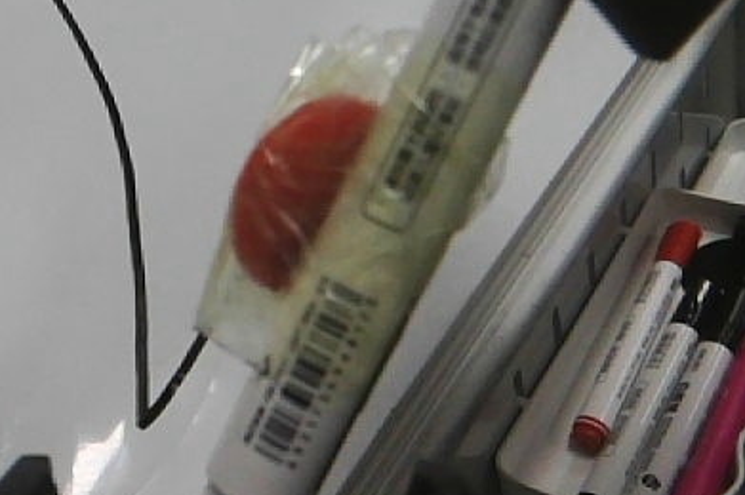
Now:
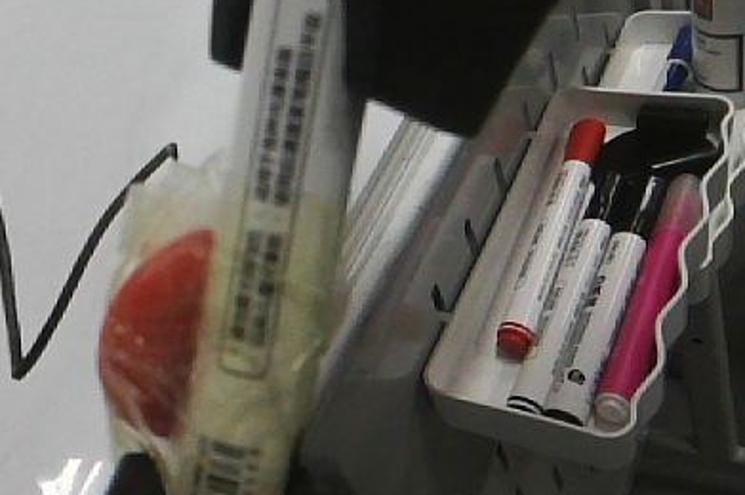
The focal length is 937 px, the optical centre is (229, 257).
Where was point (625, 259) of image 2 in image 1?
[711, 369]
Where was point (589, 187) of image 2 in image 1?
[679, 290]
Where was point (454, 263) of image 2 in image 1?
[538, 350]
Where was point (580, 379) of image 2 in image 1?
[654, 485]
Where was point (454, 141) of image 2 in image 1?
[572, 244]
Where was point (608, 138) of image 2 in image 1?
[702, 243]
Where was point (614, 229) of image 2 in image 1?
[701, 337]
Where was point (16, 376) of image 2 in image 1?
[140, 424]
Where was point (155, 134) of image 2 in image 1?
hidden
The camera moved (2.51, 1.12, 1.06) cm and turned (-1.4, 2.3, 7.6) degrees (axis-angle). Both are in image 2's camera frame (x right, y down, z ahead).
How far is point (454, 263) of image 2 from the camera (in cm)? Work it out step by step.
Same point in image 1: (538, 350)
Lens distortion: small
With the camera's turn undone = (538, 350) rotated by (1.4, -2.3, -7.6) degrees = (504, 287)
Parallax in x = 504 - 454 = 50 px
Pixels from centre = 504 - 229 = 275 px
Depth = (focal length * move right - pixels from centre * move ahead) / parallax = (937 * 2.51 - 275 * 1.06) / 50 = (2351.87 - 291.5) / 50 = 2060.37 / 50 = 41.2 cm
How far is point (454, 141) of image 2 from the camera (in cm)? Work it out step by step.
Same point in image 1: (572, 244)
Lens distortion: small
With the camera's turn undone = (572, 244) rotated by (1.4, -2.3, -7.6) degrees = (524, 179)
Parallax in x = 524 - 454 = 70 px
Pixels from centre = 524 - 229 = 295 px
Depth = (focal length * move right - pixels from centre * move ahead) / parallax = (937 * 2.51 - 295 * 1.06) / 70 = (2351.87 - 312.7) / 70 = 2039.17 / 70 = 29.1 cm
